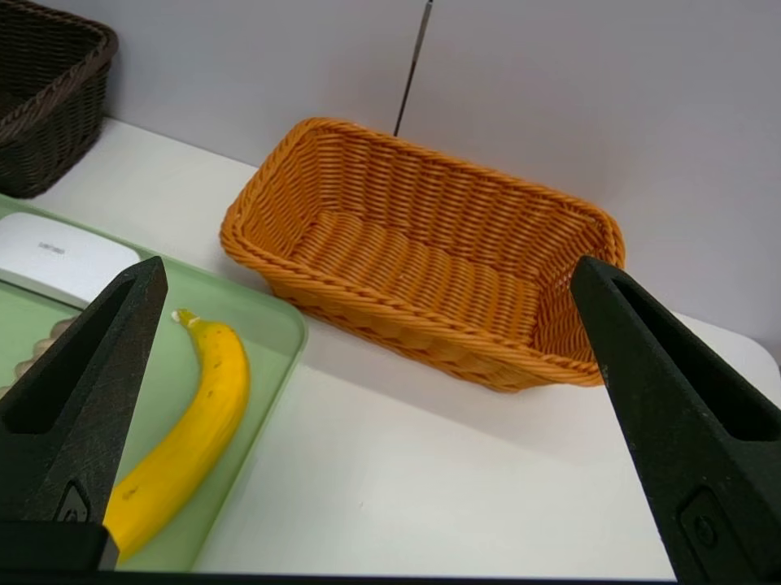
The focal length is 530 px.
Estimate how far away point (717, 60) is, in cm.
35.6
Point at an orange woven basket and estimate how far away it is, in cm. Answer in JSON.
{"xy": [412, 244], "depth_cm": 50.7}
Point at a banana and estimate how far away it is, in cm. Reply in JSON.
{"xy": [159, 484], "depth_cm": 31.3}
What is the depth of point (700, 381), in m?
0.085
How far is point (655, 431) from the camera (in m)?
0.086
